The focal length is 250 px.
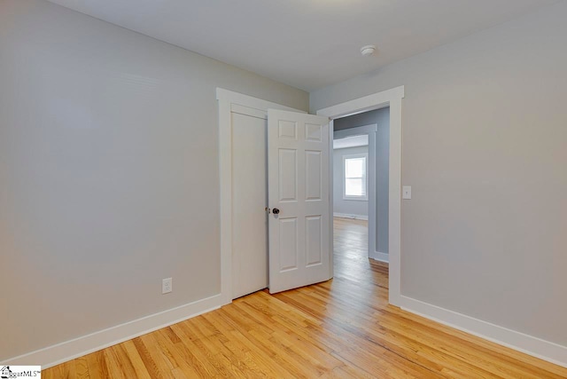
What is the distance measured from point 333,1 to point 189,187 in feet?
5.90

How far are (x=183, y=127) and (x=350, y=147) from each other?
24.6ft

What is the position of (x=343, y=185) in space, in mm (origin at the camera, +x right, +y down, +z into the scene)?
(2209, -164, 9273)

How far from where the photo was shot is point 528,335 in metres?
1.78

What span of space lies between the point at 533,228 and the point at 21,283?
3.41 m

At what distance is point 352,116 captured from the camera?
4391mm

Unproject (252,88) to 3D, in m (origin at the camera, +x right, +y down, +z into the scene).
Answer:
(-0.33, -1.09, 2.70)

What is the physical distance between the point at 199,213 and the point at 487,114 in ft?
8.27

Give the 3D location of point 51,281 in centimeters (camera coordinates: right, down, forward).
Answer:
(-153, 61, 166)

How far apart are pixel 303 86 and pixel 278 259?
2.10 m

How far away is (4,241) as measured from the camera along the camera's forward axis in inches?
59.6

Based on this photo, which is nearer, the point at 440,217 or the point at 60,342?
the point at 60,342

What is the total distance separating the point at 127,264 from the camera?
76.6 inches

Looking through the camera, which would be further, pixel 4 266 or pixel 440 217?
pixel 440 217

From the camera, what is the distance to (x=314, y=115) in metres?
2.98

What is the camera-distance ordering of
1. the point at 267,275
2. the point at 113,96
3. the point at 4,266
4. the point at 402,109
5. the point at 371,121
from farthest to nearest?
the point at 371,121 > the point at 267,275 > the point at 402,109 > the point at 113,96 > the point at 4,266

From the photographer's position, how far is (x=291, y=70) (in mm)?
2646

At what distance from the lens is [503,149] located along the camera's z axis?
1.88 metres

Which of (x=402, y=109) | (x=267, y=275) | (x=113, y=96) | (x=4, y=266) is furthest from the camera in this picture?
(x=267, y=275)

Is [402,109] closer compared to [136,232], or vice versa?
[136,232]

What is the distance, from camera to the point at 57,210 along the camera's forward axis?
5.49 feet

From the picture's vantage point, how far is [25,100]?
5.15ft

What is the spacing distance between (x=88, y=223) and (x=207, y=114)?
51.2 inches
